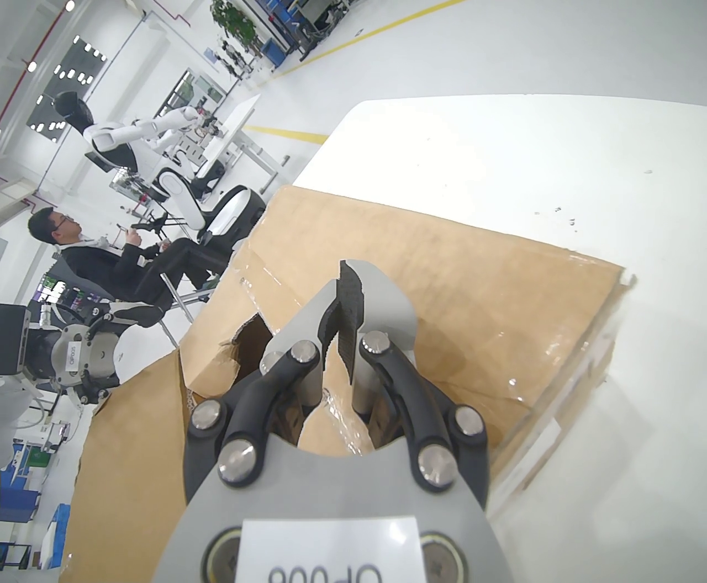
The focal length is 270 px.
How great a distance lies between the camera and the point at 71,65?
4.627 metres

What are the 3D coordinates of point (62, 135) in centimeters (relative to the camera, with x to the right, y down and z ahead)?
(-535.9, -296.9, 473.5)

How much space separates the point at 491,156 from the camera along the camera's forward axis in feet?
1.032

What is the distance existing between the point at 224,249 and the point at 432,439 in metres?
2.241

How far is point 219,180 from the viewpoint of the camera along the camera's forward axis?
4076 mm

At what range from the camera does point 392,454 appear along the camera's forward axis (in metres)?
0.063

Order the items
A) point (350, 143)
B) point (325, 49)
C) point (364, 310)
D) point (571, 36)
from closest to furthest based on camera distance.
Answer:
point (364, 310) → point (350, 143) → point (571, 36) → point (325, 49)

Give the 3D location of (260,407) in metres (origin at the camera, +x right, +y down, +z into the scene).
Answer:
(-0.021, 0.032, 0.069)

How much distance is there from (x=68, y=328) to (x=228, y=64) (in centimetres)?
771.5

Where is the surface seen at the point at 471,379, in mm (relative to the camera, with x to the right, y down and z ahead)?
(57, 40, 111)

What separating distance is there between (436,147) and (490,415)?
0.402 metres

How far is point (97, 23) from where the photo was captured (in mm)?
4526

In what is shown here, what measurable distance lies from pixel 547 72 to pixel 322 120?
1.937m

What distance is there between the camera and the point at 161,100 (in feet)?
18.764

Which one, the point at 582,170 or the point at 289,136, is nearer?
the point at 582,170

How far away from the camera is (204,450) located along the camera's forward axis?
6.5 centimetres

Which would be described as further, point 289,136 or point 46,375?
point 289,136

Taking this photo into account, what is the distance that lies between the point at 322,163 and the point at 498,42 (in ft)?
5.043

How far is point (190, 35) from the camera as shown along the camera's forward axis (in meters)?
5.369

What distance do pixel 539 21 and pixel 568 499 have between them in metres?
2.012

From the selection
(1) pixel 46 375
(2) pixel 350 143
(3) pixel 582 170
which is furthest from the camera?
(2) pixel 350 143

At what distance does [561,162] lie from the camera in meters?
0.252

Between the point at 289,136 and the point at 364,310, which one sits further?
the point at 289,136
